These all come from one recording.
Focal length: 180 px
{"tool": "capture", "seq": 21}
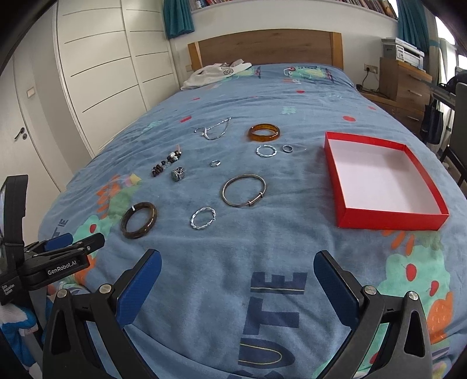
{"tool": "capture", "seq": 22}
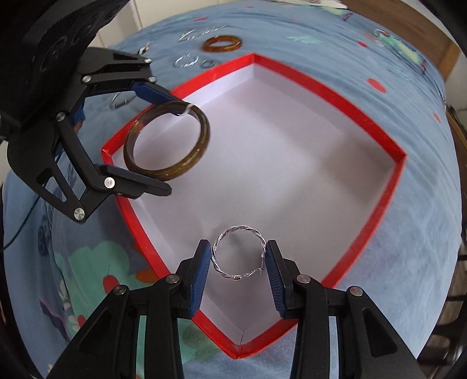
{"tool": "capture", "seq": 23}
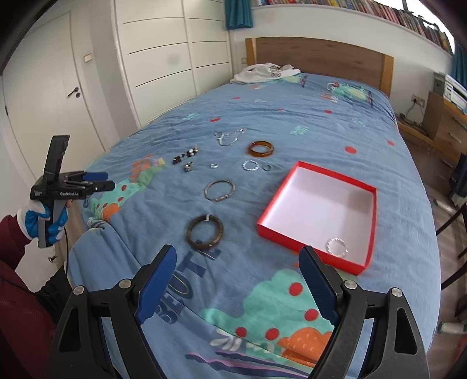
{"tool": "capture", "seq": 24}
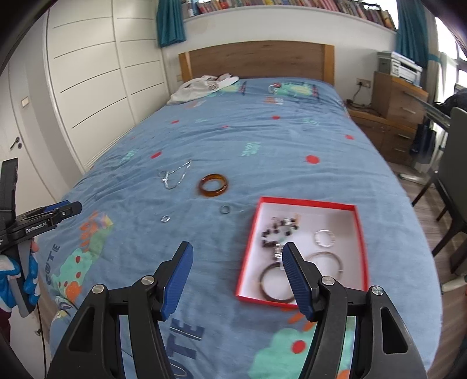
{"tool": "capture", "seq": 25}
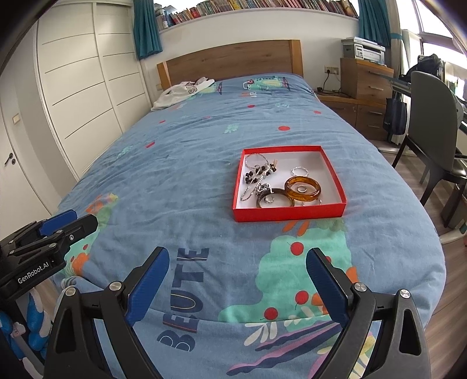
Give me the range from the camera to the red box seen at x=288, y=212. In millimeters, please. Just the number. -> 299
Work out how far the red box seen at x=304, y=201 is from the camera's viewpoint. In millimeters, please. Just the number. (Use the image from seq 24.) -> 344
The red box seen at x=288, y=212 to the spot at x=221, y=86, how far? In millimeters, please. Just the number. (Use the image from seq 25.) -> 1474
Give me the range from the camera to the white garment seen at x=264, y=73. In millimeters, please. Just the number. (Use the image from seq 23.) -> 1287
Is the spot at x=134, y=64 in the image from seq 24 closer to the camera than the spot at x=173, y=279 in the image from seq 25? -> No.
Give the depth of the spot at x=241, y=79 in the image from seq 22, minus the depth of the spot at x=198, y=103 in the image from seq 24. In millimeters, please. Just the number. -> -953
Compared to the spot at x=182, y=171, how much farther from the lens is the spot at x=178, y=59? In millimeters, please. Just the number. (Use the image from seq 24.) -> 975
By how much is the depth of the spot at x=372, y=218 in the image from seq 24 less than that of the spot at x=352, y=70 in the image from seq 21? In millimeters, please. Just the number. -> 873
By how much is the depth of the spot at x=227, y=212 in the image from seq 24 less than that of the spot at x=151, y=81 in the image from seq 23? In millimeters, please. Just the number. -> 709
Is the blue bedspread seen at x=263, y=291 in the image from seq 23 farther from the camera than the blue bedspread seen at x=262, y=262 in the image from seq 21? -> Yes.
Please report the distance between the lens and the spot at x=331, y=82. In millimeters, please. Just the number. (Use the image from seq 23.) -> 1071
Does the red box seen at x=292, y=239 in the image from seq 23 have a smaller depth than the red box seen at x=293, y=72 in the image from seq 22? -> No.
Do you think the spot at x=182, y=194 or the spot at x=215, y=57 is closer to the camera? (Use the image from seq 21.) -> spot at x=182, y=194
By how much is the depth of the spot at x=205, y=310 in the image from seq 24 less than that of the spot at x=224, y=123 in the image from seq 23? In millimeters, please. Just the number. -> 428
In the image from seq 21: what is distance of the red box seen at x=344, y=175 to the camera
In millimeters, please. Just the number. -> 269
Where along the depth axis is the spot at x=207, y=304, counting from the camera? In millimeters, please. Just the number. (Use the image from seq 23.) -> 255
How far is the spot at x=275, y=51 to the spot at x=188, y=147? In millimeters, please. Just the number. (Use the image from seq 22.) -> 252
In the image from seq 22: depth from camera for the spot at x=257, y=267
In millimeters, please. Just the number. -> 121
